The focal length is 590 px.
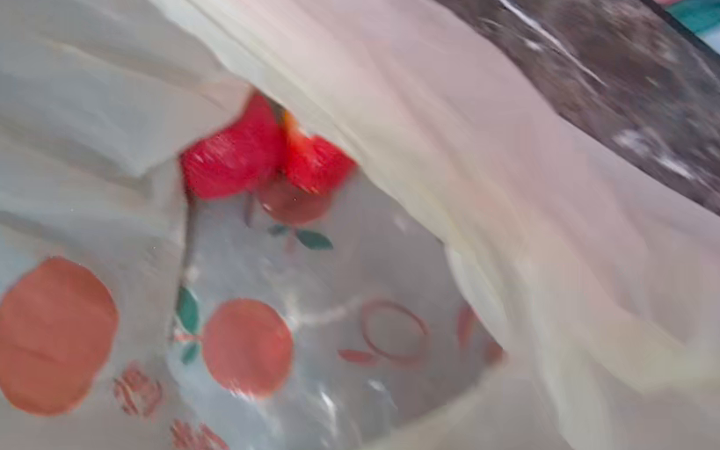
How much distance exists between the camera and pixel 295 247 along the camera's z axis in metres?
0.332

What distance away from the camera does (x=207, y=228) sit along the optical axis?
0.320m

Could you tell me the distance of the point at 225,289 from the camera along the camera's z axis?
12.20 inches

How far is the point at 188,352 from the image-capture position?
292 mm

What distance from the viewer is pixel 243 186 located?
0.308m

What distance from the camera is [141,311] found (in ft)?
0.936

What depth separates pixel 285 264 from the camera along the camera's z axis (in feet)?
1.068

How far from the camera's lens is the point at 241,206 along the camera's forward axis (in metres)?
0.332

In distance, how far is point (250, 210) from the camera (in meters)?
0.332
